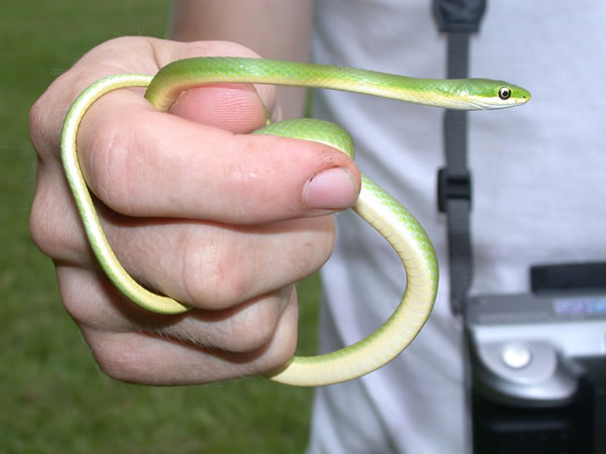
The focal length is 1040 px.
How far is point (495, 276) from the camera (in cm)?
44.0
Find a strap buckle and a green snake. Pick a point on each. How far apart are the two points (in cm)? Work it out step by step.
Strap buckle: at (452, 187), depth ≈ 40.2 cm
Green snake: at (308, 130), depth ≈ 30.3 cm
Offset across the image ≈ 5.8 cm
Depth offset = 40.2 - 30.3 = 9.9 cm
Total distance = √(offset across the image² + depth offset²) = √(5.8² + 9.9²) = 11.5 cm
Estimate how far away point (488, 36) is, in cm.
42.2
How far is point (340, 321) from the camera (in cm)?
48.3
